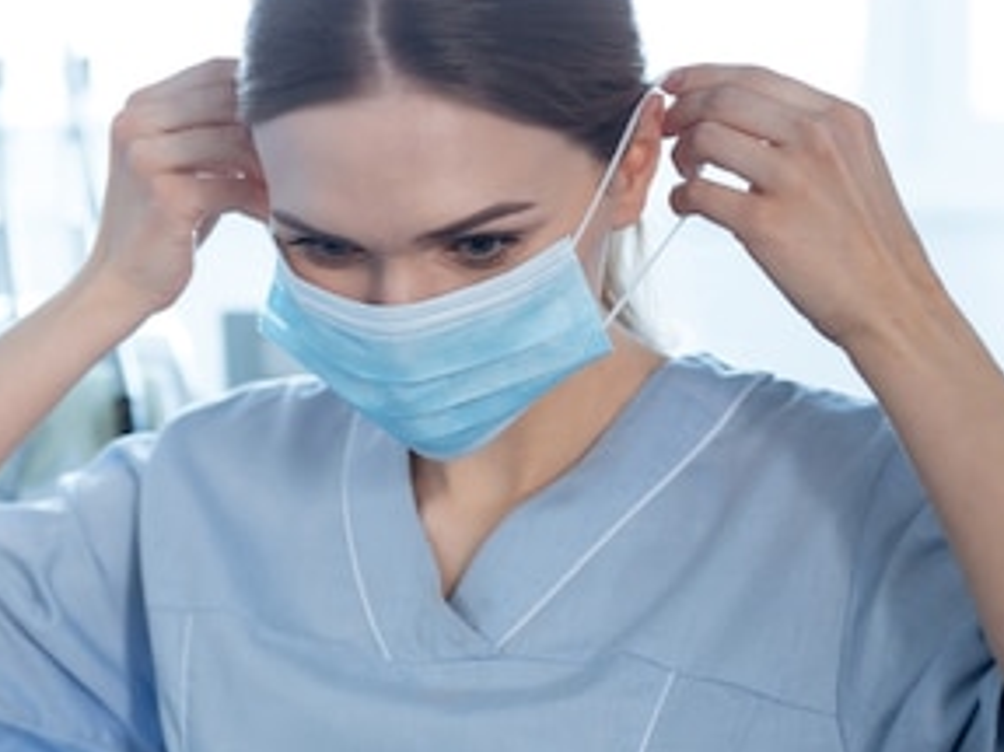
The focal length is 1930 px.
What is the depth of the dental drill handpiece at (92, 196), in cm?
154.9
